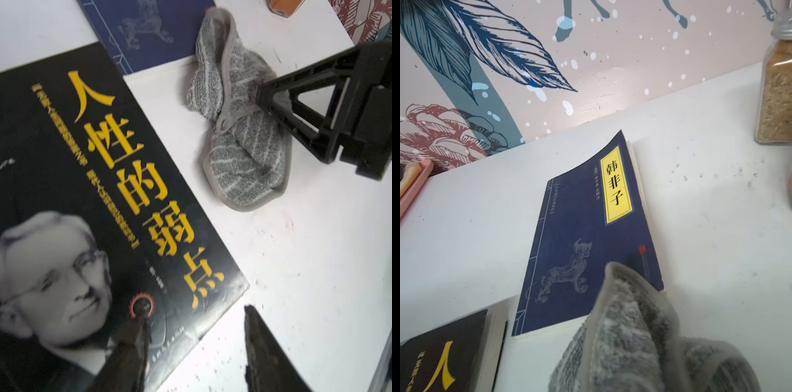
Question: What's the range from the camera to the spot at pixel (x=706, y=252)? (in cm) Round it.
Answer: 15

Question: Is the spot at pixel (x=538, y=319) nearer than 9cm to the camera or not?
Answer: nope

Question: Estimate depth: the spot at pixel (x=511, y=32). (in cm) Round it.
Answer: 38

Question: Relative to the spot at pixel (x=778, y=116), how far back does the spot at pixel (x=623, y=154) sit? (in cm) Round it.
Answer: 10

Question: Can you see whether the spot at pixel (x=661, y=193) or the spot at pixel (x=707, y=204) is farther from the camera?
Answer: spot at pixel (x=661, y=193)

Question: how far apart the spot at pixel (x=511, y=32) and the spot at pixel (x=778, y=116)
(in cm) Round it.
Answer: 40

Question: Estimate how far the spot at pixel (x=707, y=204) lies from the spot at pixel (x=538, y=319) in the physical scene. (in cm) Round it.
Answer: 17

